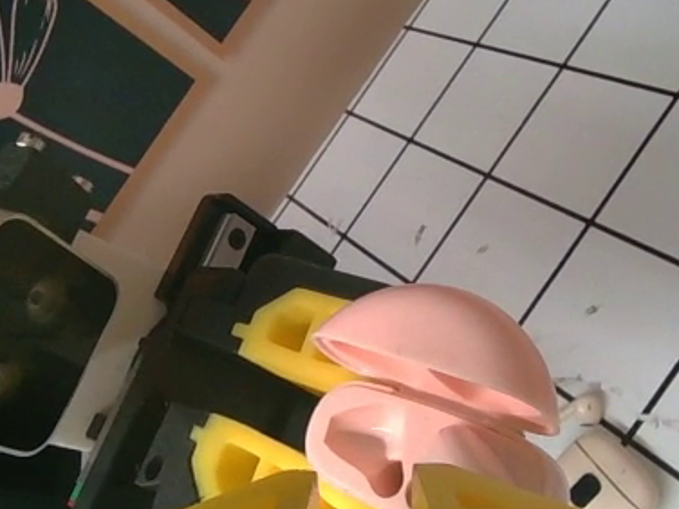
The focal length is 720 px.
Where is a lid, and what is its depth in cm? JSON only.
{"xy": [439, 342], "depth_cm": 11.7}
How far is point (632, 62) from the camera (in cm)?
49.5
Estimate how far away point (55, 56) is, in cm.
61.8
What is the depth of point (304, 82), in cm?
74.7
